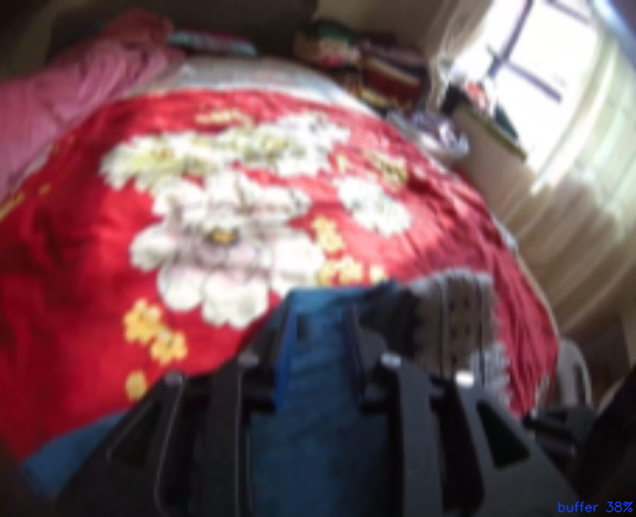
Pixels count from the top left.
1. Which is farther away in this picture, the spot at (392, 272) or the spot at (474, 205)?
spot at (474, 205)
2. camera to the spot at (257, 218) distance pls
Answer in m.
0.211
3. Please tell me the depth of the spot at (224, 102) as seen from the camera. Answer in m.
0.401
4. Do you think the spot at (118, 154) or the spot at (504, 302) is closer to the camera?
spot at (118, 154)
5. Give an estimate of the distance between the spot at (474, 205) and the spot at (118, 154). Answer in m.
0.539
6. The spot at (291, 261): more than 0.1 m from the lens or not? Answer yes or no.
yes
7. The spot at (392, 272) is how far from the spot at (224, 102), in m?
0.451
